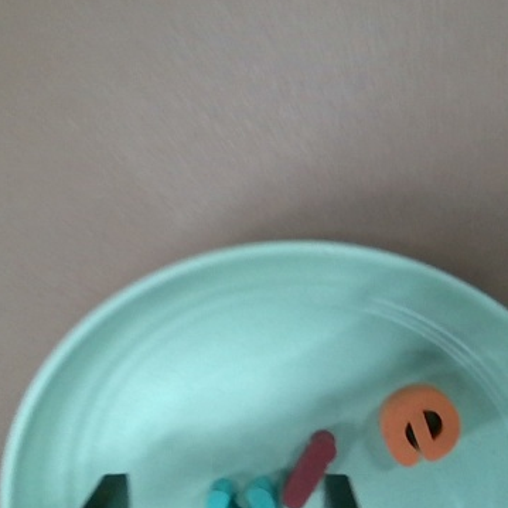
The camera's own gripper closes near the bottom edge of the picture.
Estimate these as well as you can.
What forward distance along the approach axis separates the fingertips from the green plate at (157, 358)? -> 2.2 centimetres
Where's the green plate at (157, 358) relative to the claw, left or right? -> Left
